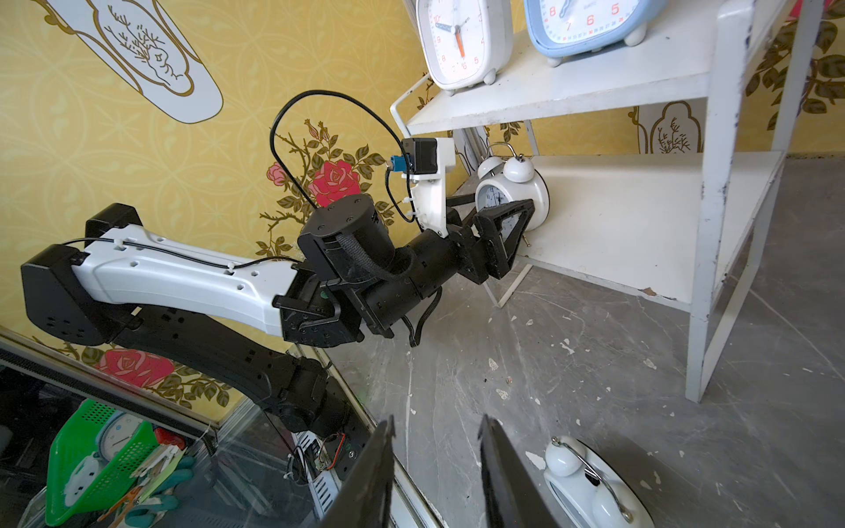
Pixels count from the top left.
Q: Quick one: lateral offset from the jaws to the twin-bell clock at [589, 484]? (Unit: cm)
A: Right: 13.6 cm.
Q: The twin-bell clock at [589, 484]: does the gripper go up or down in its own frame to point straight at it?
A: Down.
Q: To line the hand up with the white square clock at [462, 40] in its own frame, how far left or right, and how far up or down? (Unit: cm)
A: Right: 2.6 cm; up: 14.0 cm.
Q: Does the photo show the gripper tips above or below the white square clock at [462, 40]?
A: Below.
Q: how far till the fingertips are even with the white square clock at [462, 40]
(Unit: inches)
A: 10.9 in.
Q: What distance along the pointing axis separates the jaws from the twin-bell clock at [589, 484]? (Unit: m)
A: 0.091 m.
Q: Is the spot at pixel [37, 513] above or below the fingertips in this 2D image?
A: Below.
